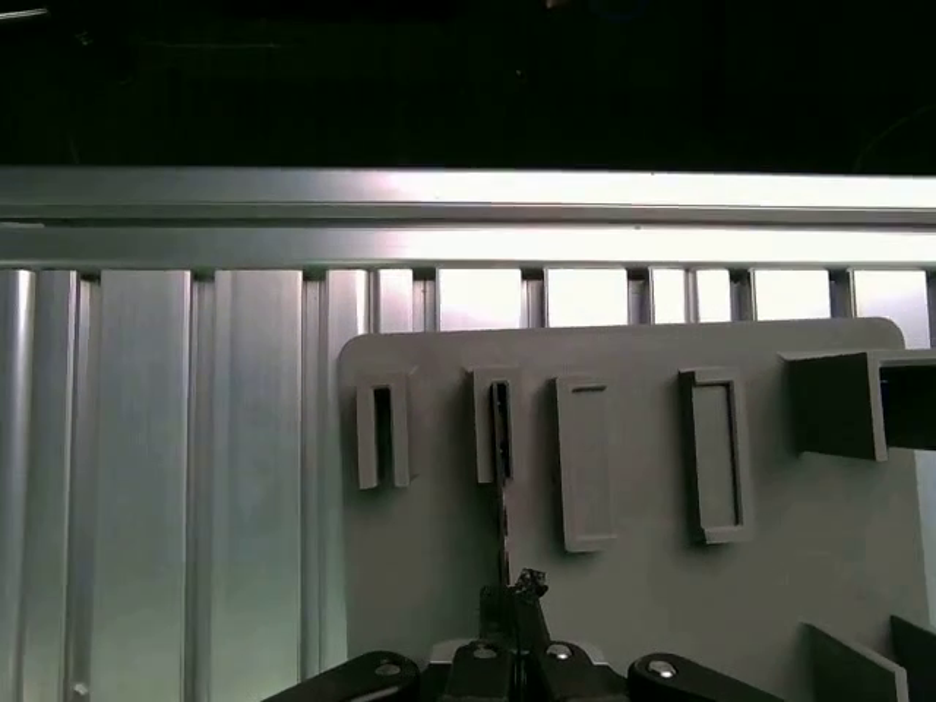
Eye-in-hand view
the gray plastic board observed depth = 20.4 centimetres
